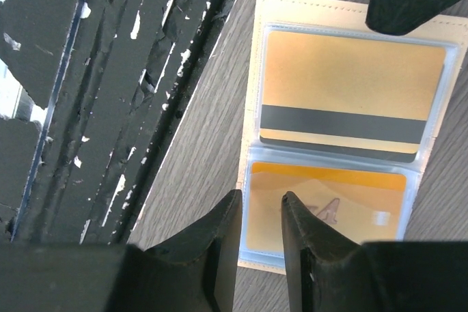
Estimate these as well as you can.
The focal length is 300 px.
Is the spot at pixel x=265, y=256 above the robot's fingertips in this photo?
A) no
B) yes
A

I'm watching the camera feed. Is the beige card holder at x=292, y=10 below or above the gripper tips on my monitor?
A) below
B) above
B

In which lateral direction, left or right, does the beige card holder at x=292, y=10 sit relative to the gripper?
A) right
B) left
A

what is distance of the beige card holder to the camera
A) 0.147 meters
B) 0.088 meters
A

